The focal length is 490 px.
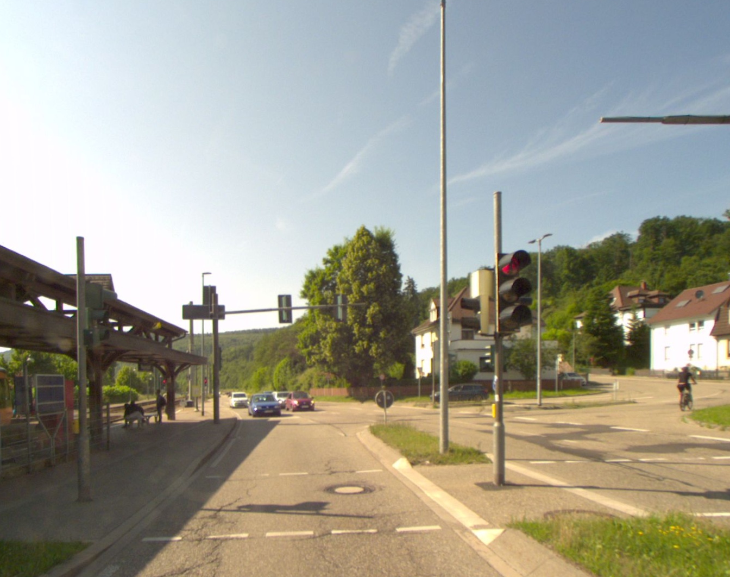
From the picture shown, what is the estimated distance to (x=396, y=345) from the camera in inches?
1840

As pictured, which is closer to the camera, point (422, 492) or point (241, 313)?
point (422, 492)

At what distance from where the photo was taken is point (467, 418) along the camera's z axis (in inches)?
988

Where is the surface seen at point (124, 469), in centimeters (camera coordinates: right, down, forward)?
(-534, 391, 984)

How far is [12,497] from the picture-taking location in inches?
280

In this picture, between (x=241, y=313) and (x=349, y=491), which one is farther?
(x=241, y=313)

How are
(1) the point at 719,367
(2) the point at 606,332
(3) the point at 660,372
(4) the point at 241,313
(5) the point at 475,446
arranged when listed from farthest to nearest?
(2) the point at 606,332, (3) the point at 660,372, (1) the point at 719,367, (4) the point at 241,313, (5) the point at 475,446

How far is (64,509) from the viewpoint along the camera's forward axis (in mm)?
6451

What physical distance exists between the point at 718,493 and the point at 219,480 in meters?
8.13

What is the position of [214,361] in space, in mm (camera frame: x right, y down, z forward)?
(-7157, 3356, 22396)

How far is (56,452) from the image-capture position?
967 centimetres

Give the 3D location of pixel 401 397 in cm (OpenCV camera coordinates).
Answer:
(316, 1016, 4562)

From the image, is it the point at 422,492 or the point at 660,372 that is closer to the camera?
the point at 422,492

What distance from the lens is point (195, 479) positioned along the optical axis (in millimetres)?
8743

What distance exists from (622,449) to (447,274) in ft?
21.8

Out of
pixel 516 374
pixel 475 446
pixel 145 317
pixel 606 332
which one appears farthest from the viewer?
pixel 606 332

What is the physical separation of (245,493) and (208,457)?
12.9 ft

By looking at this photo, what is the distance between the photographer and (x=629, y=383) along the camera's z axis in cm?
5827

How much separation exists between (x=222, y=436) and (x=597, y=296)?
7157 cm

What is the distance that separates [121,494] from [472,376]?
39.4 meters

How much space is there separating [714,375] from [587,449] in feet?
162

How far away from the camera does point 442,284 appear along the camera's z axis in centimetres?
1034

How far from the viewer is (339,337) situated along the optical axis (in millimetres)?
46969
